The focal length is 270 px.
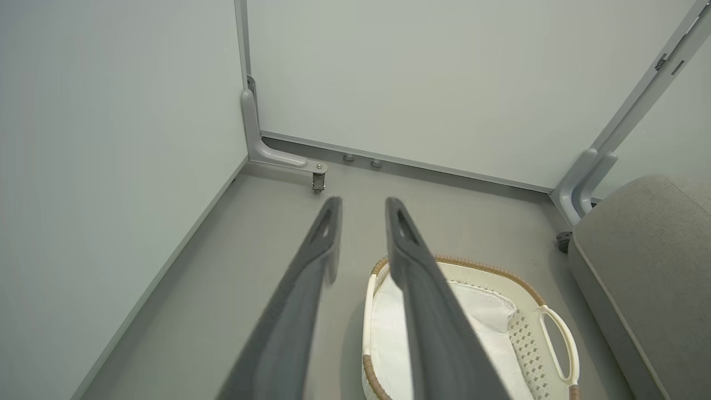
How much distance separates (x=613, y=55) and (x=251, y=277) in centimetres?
102.4

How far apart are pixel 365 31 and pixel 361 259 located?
1.873 feet

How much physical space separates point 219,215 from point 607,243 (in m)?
0.933

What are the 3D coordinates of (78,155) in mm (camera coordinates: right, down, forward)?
(-315, -58, 286)

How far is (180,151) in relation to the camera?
1.553 ft

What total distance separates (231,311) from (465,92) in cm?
78.8

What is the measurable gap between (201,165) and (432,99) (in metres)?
0.613

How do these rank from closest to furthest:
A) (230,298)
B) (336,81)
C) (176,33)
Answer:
(176,33)
(230,298)
(336,81)

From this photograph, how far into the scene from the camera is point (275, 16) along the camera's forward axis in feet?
2.195

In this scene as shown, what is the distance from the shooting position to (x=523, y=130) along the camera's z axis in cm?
78.6

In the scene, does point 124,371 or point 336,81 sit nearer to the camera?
point 124,371

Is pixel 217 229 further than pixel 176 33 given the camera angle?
Yes

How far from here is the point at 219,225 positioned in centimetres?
69.1

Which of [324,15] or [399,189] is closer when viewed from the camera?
[324,15]

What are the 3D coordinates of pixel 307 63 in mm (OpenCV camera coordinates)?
(-139, -396, 736)

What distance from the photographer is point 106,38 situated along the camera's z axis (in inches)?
11.41

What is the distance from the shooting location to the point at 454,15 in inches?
24.72

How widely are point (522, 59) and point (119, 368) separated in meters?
1.076

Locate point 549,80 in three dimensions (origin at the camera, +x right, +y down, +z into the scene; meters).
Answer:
(0.502, -0.333, 0.692)

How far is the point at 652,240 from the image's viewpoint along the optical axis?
1.590 ft

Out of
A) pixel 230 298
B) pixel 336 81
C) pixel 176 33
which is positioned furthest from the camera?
pixel 336 81

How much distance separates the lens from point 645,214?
512mm

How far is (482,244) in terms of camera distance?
0.778 metres
